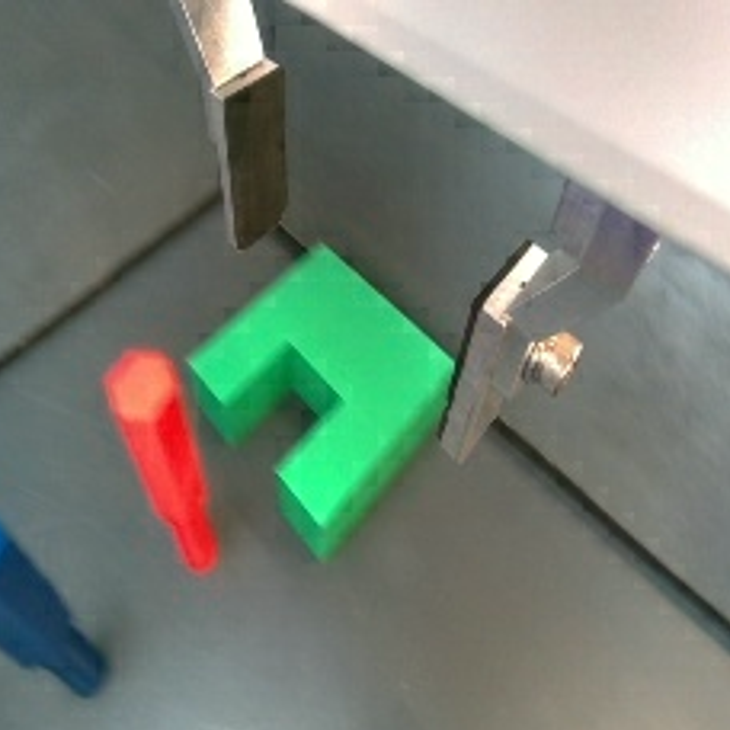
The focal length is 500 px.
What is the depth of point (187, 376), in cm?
29.6
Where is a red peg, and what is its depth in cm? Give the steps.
Pixel: (142, 389)
Edge pixels: (138, 468), (197, 453)
Apparent size = sqrt((197 - 138)**2 + (468 - 453)**2) = 61 px
True size ~ 2.1 cm
Distance = focal length * true size / apparent size = 500 * 2.1 / 61 = 17.2 cm
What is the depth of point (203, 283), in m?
0.330
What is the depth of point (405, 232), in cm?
29.7
